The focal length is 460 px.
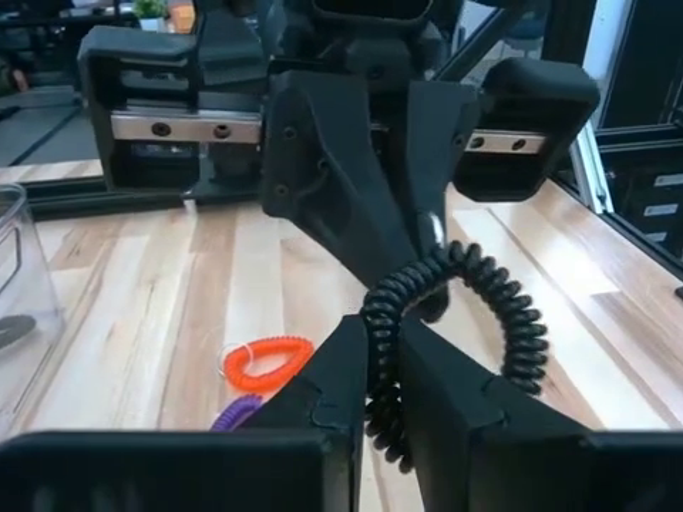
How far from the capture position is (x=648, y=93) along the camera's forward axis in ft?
7.708

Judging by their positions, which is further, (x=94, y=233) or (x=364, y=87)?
(x=94, y=233)

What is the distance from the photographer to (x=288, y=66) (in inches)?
6.76

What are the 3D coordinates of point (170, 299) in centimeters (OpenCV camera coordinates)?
(-14.3, 3.6, 38.5)

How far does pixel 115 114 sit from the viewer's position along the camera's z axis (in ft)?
0.532

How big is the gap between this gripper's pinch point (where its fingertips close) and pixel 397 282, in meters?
0.015

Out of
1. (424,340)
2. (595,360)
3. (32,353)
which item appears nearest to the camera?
(424,340)

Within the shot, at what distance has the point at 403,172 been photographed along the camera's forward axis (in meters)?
0.156

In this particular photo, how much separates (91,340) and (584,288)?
1.268ft

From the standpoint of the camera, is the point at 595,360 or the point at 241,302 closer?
the point at 595,360

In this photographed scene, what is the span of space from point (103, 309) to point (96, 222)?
6.75 inches

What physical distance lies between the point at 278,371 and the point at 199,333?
0.264 ft

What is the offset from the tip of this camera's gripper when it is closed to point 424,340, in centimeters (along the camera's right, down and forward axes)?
(0.6, -0.3, -1.8)

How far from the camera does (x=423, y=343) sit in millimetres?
89

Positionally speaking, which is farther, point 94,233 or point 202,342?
point 94,233

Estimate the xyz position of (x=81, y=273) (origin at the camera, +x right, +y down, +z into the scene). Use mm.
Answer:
(-239, 16, 422)

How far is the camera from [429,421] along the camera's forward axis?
79 millimetres

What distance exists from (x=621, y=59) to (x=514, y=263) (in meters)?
2.697

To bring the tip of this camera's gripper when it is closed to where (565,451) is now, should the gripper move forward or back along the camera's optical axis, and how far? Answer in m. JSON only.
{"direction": "back", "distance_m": 0.069}

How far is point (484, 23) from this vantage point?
1.522ft

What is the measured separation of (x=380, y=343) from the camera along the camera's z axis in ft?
0.337

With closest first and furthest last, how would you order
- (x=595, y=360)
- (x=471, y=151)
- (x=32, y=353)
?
(x=471, y=151), (x=595, y=360), (x=32, y=353)

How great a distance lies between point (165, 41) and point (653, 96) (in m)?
2.826

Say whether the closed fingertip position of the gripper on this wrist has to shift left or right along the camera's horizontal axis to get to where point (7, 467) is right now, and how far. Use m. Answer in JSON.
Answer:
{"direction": "left", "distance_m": 0.036}

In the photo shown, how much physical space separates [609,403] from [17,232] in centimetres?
38.6

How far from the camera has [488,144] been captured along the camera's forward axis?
196 mm

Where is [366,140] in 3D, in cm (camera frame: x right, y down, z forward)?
(0.8, -3.8, 15.2)
